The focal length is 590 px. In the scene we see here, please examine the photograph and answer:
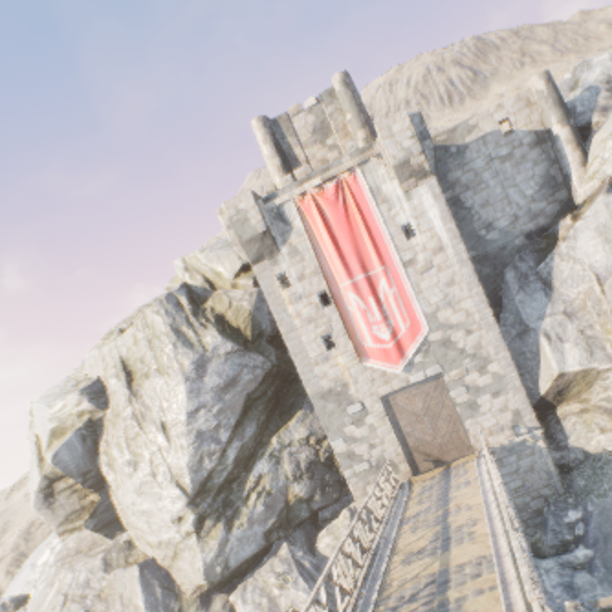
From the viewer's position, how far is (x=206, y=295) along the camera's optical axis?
31675 millimetres

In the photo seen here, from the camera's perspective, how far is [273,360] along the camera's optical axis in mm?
29028

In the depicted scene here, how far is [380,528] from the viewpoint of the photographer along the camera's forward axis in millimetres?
18779

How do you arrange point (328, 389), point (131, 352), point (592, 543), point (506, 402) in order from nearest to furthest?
1. point (592, 543)
2. point (506, 402)
3. point (328, 389)
4. point (131, 352)

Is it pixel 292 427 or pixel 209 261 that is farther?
pixel 209 261

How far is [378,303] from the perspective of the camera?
26244mm

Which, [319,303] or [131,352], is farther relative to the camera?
[131,352]

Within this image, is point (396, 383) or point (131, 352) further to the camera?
point (131, 352)

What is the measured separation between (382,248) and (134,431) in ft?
50.7

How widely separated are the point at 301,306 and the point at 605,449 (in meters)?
14.6

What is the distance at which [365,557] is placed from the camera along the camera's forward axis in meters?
15.5

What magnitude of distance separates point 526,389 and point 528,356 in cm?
150

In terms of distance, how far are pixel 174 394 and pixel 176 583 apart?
9.66 m

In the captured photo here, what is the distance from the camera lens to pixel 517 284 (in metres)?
27.2

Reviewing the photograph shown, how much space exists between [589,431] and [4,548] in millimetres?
50850

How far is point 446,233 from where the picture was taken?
2590 centimetres

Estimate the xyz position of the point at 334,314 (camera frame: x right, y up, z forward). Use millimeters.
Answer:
(1362, -523, 26916)

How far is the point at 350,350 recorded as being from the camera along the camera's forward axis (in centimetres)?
2660

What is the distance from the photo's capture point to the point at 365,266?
26580 millimetres

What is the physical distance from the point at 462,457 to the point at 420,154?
13.2m

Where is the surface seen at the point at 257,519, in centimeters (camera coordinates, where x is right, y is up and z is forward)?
(-233, -1027, 2711)

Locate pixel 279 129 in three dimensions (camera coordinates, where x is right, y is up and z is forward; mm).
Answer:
(-1198, 8975, 33666)

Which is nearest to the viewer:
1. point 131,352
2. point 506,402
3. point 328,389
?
point 506,402
